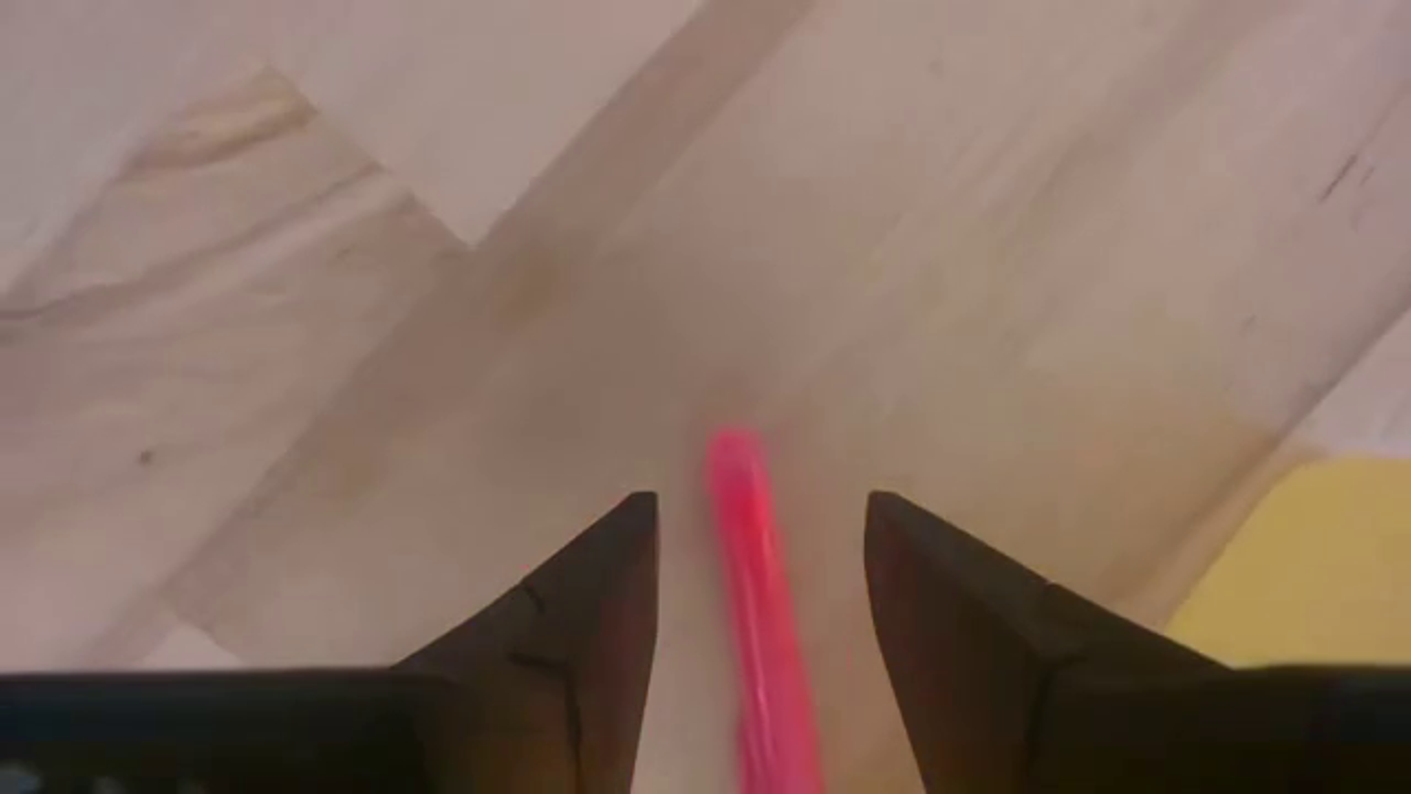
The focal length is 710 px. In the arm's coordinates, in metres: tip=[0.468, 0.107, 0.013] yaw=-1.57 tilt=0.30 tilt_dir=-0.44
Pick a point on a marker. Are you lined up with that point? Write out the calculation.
Marker: at (750, 578)
Where the gripper would land: (747, 498)
Offset right in the image: about 0.001 m
Offset up in the image: about -0.015 m
Image right, in the arm's axes = (cos(yaw), sin(yaw)) = (cos(-1.57), sin(-1.57)) = (0.001, -1.000)
Image up, in the arm's axes = (-sin(yaw), cos(yaw)) = (1.000, 0.001)
Move = offset right * image right + offset up * image up = 0.001 * (0.001, -1.000) + (-0.015) * (1.000, 0.001) = (-0.015, -0.001) m
Goal = tip + move = (0.468, 0.107) + (-0.015, -0.001) = (0.453, 0.106) m
Length of the move = sqrt((-0.015)^2 + (-0.001)^2) = 0.015 m
Lined up (within 0.02 m)? 0.015 < 0.02, so yes
